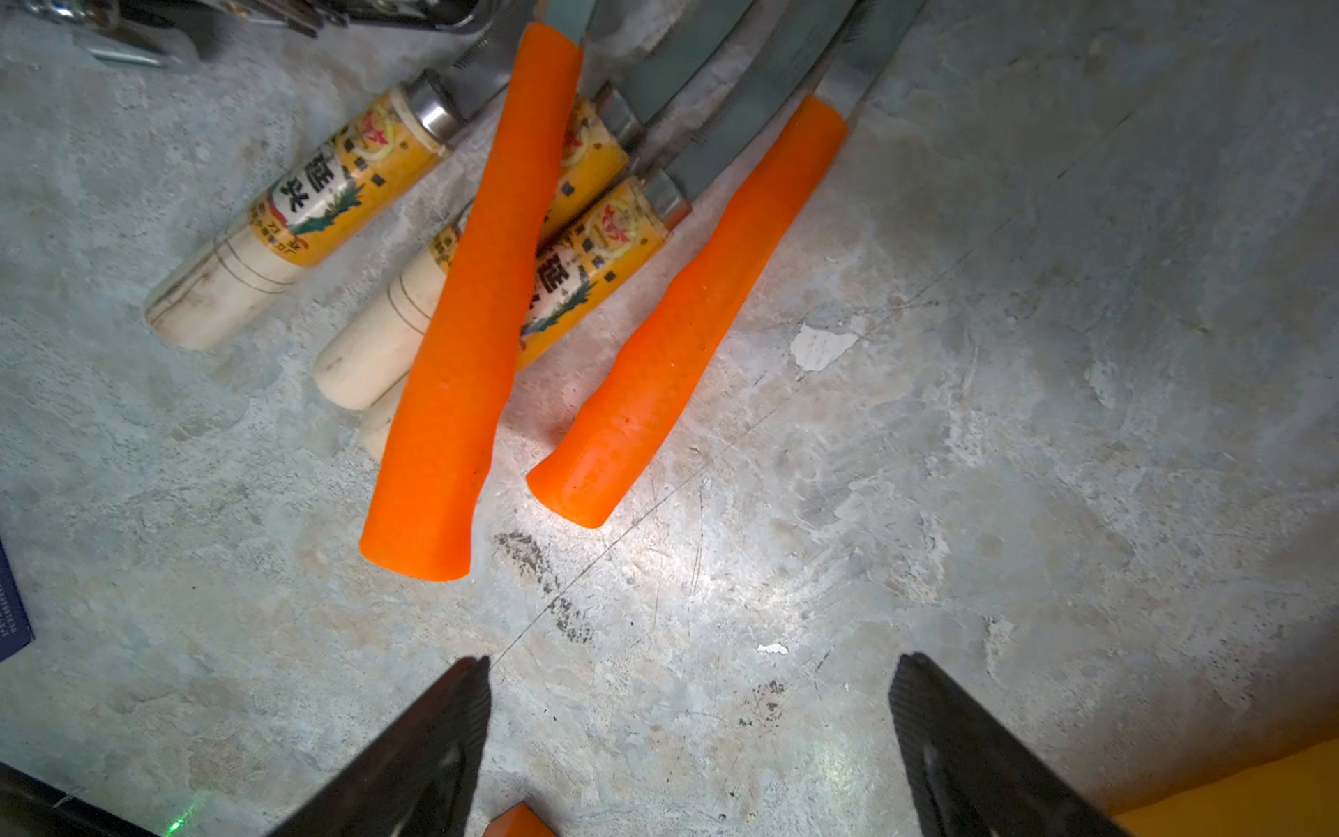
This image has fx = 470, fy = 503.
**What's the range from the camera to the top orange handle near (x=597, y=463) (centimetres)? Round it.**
15 cm.

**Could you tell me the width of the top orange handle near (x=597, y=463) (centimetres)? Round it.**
2 cm.

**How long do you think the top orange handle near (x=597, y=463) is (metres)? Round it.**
0.14 m.

